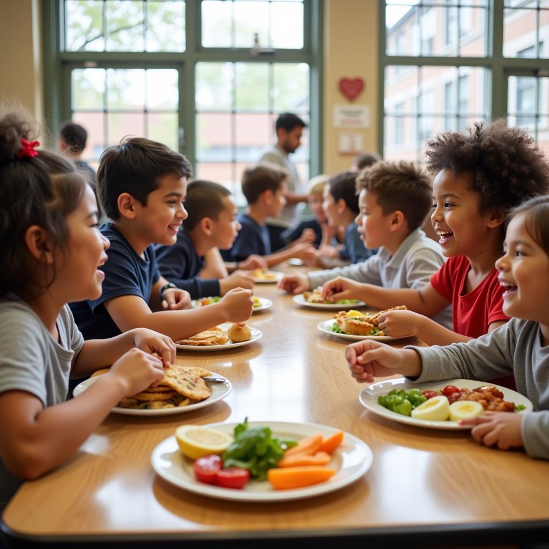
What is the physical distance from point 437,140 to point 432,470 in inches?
48.4

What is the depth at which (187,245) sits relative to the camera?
9.61 feet

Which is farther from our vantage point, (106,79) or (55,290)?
(106,79)

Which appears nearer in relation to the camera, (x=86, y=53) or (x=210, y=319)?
(x=210, y=319)

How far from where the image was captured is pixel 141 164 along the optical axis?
201 cm

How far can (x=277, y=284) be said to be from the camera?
292cm

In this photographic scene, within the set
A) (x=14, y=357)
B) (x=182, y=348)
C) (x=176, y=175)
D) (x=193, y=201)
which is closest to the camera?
(x=14, y=357)

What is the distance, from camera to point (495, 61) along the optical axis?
604 centimetres

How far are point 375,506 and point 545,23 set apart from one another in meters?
6.44

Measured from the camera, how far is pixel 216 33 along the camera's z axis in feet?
19.2

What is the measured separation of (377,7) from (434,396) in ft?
17.1

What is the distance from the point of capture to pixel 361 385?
1386mm

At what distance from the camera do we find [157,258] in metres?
2.78

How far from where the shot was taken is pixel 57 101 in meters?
5.79

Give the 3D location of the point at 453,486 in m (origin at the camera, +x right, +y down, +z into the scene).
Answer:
(0.25, 0.29, 0.89)

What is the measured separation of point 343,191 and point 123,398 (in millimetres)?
2768

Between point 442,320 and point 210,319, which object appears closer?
point 210,319

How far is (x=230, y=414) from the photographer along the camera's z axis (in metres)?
1.19

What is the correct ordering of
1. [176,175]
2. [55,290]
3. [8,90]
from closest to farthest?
[55,290]
[176,175]
[8,90]

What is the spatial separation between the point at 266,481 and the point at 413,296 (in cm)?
148

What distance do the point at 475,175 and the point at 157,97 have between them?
4611 millimetres

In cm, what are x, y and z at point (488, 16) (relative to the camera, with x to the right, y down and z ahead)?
(200, -242, 605)

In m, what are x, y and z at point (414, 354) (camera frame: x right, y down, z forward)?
(0.29, 0.17, 1.35)
